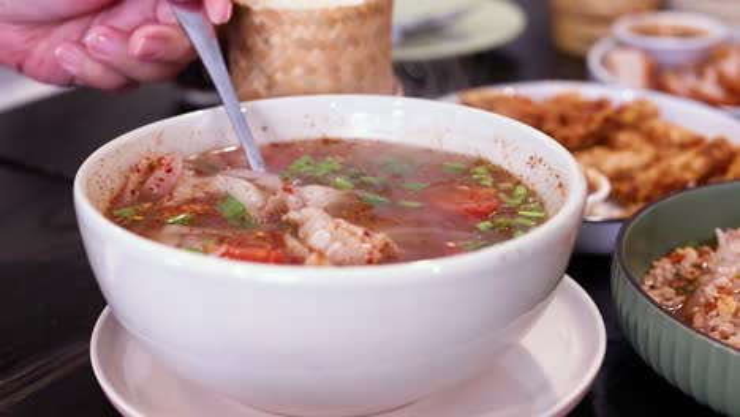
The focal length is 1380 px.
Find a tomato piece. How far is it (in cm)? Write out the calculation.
Location: (465, 199)
Endpoints: (427, 195), (498, 202)
Span in pixels = √((498 − 427)² + (202 − 195)²) = 71 px
Actual span ≈ 2.7 cm
Distance = focal length × actual span ÷ span in pixels = 1380 × 2.7 ÷ 71 = 52.5 cm
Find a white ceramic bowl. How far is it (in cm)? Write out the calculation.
Location: (668, 43)
Endpoints: (612, 32), (724, 38)
Span in pixels = √((724 − 612)² + (38 − 32)²) = 112 px
Actual span ≈ 8.1 cm
Distance = focal length × actual span ÷ span in pixels = 1380 × 8.1 ÷ 112 = 99.8 cm
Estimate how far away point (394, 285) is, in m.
0.427
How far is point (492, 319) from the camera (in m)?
0.451
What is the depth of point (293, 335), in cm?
43.4
